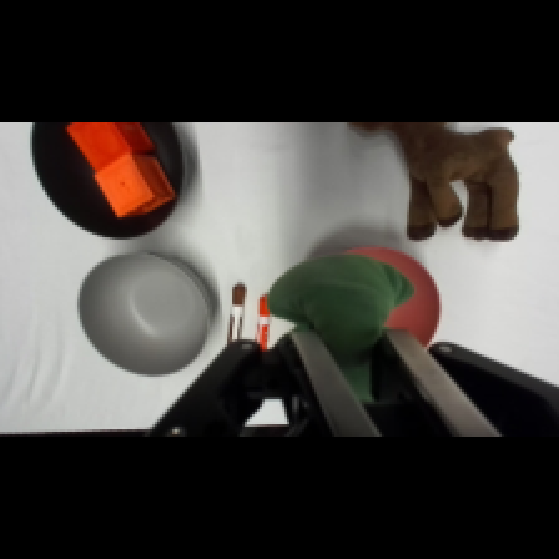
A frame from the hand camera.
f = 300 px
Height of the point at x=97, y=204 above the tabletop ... 0.036 m
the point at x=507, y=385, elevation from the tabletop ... 0.331 m
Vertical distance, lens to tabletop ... 0.414 m
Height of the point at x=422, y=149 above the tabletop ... 0.049 m
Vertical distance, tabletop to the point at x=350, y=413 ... 0.353 m
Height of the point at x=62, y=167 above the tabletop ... 0.046 m
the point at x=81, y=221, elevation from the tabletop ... 0.061 m
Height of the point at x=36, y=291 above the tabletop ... 0.000 m
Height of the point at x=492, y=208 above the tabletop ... 0.033 m
